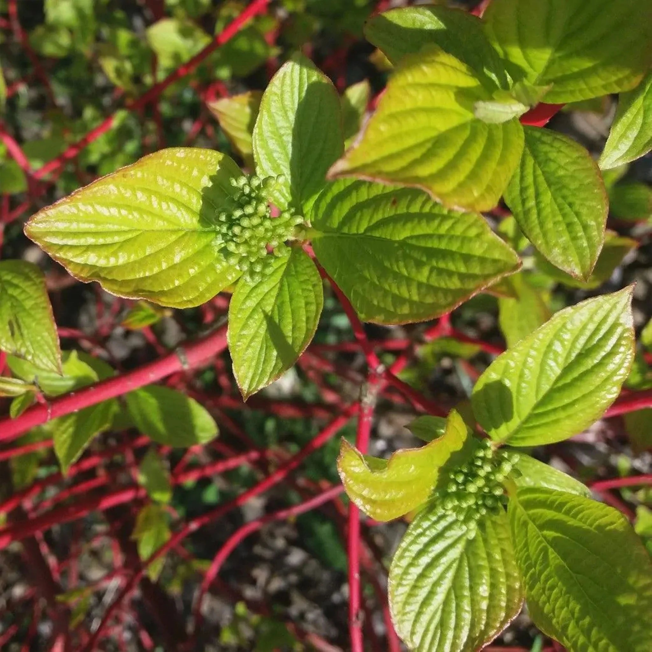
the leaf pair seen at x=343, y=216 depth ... 242 millimeters
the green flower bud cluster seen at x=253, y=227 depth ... 242 millimeters
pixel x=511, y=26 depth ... 231 millimeters
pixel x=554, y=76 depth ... 233 millimeters
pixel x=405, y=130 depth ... 202 millimeters
